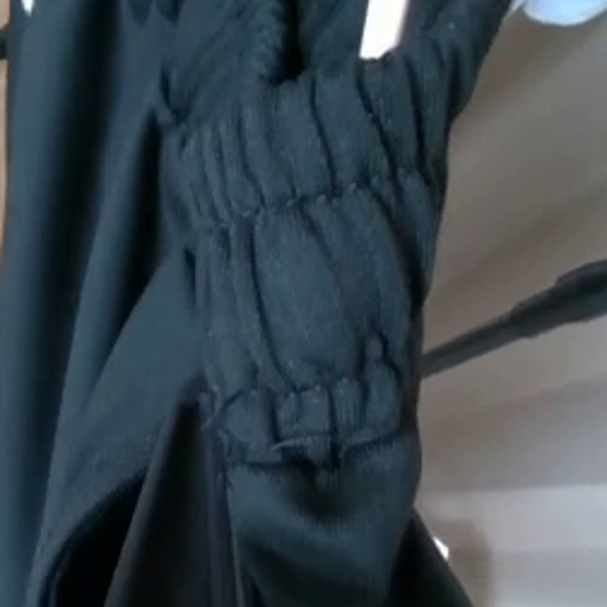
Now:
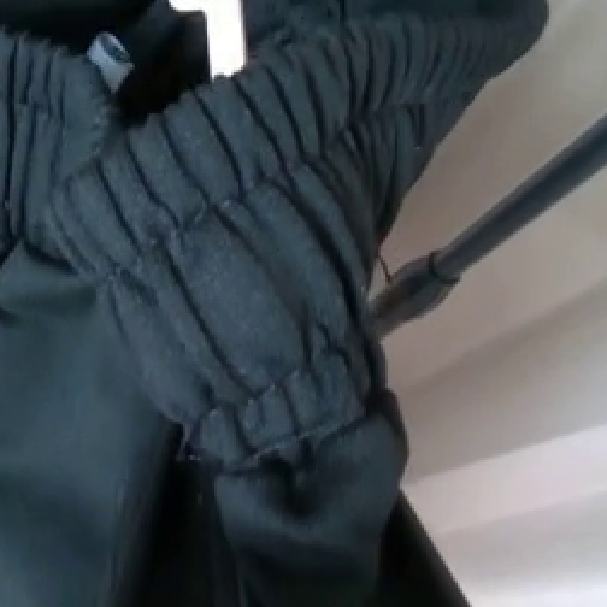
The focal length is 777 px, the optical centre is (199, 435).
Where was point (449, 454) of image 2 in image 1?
[556, 470]
